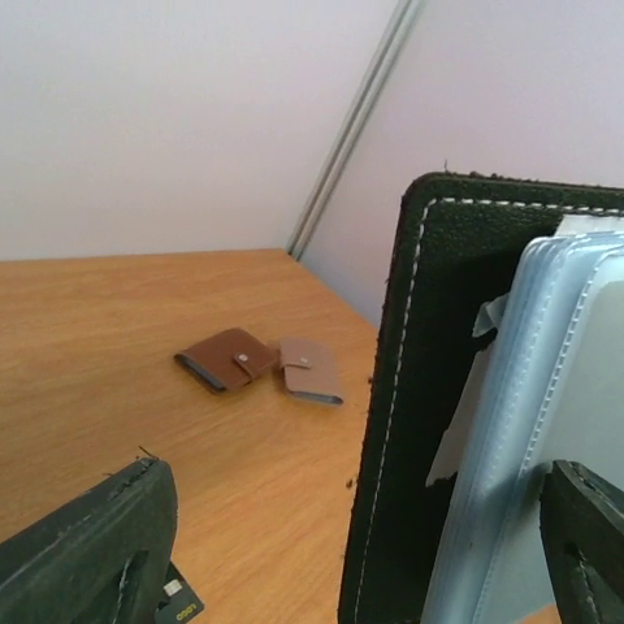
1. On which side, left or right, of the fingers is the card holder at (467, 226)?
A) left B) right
B) right
